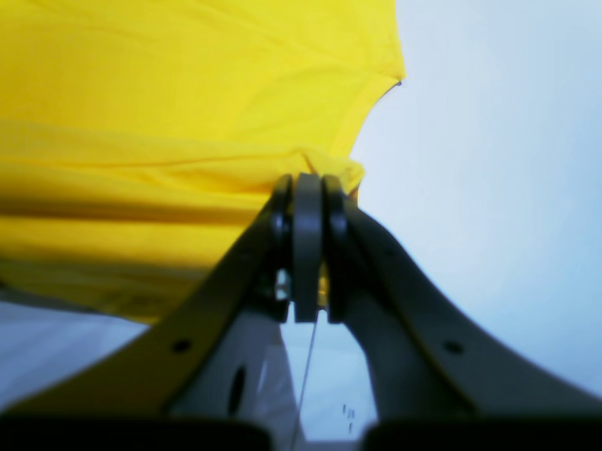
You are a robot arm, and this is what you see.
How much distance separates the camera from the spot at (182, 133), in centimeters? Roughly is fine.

25 centimeters

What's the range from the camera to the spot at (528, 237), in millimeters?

277 millimeters

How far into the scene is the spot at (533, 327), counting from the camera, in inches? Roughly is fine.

10 inches

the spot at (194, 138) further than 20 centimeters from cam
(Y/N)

Y

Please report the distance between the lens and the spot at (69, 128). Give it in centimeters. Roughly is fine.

23 centimeters

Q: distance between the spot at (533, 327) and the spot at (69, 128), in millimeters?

369 millimeters

